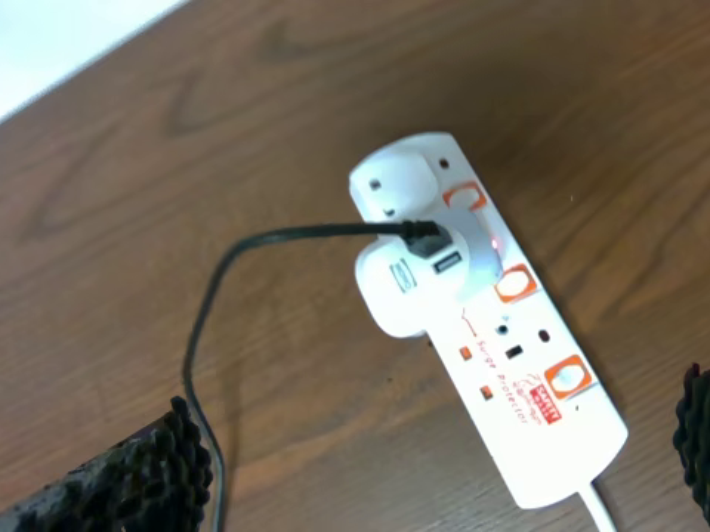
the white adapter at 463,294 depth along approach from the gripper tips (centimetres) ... 12.7
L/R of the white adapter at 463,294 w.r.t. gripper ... right
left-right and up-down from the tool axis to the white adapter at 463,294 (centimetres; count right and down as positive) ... (1.8, 3.6)
